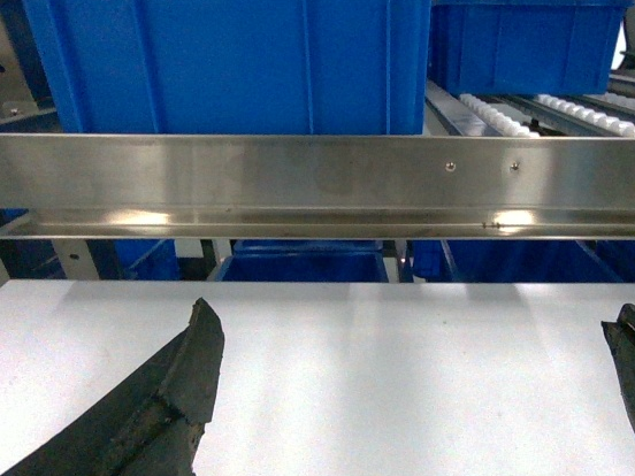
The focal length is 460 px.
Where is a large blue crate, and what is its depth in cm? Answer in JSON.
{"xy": [231, 33], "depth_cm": 37.4}
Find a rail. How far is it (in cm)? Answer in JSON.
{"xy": [368, 184], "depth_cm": 41.7}
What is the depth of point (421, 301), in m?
0.50
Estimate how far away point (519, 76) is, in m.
0.89
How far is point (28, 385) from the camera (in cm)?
39.7
